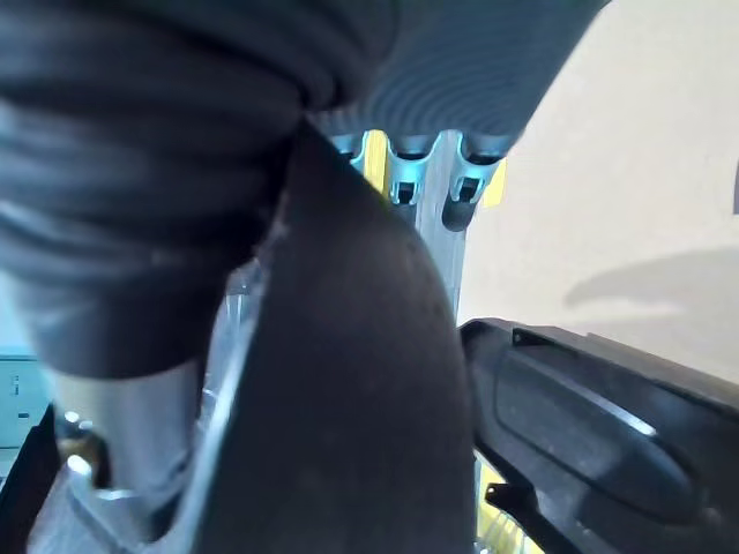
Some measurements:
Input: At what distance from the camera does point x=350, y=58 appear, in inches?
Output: Point x=350, y=58 sits about 2.8 inches away.
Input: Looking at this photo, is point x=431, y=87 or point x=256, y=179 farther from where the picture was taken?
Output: I think point x=431, y=87.
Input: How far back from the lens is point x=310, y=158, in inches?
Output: Point x=310, y=158 sits about 2.7 inches away.
